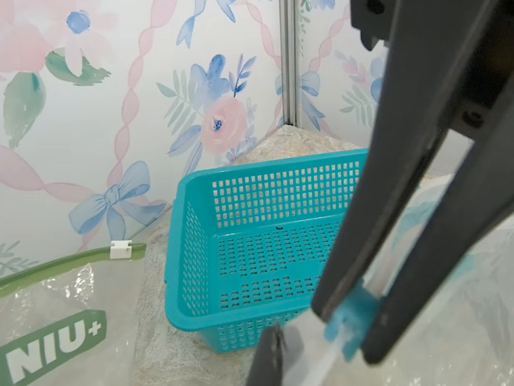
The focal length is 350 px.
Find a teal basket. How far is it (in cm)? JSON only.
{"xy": [259, 217], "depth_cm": 61.1}
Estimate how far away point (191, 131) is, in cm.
68.8
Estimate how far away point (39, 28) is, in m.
0.439
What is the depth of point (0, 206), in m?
0.445
